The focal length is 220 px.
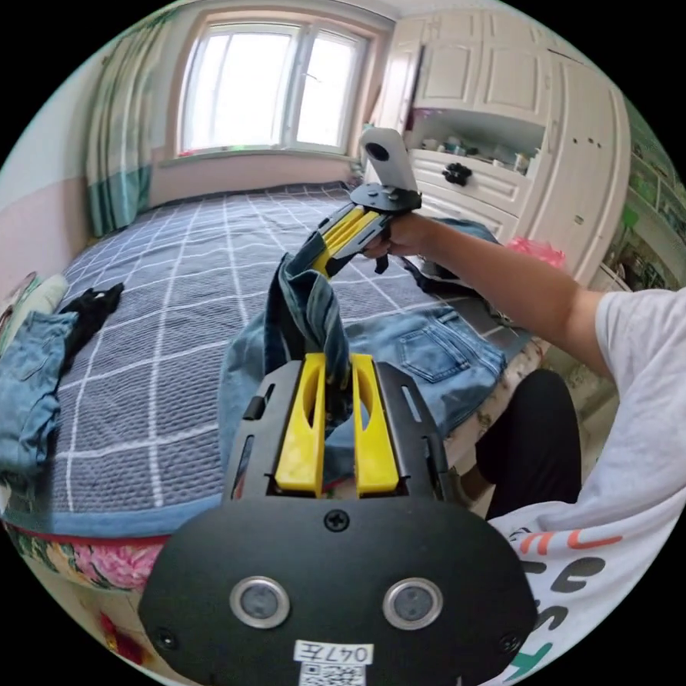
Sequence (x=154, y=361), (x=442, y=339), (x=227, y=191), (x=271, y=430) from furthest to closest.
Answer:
(x=227, y=191)
(x=442, y=339)
(x=154, y=361)
(x=271, y=430)

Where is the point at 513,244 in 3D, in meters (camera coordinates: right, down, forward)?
(0.757, -0.447, 0.735)

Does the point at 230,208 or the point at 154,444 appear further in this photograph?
the point at 230,208

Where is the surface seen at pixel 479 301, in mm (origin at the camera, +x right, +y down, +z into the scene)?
(467, -146, 653)

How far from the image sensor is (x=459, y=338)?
0.425 m

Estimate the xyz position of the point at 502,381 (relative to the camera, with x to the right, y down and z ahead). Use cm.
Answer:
(36.7, 8.3, 41.4)

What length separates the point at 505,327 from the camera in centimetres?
57.3

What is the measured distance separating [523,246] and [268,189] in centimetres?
181.4

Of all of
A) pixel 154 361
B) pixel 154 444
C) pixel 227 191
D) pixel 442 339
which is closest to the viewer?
pixel 154 444

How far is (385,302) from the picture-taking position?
1.767ft

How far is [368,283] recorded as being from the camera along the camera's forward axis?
1.960 ft

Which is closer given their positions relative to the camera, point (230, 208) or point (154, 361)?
point (154, 361)

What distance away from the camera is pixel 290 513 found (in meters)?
0.045

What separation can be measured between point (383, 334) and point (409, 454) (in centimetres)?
34.9

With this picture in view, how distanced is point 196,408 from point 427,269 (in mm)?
639

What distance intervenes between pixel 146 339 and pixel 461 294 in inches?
33.94

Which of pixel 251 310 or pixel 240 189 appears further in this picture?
pixel 240 189

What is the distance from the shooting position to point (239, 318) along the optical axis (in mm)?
405

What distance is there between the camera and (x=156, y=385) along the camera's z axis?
10.07 inches

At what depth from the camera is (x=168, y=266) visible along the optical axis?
1.696ft

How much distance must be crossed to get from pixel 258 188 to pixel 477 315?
184.8 centimetres

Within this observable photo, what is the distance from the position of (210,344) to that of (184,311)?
0.139 m

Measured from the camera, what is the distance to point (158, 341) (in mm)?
319
